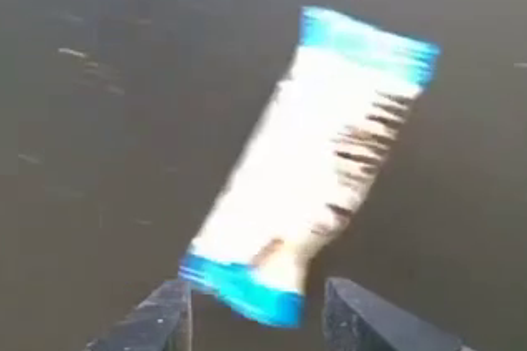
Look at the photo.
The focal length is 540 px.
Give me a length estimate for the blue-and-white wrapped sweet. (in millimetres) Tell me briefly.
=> Roughly 96mm at its longest.
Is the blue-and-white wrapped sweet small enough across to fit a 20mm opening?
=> No.
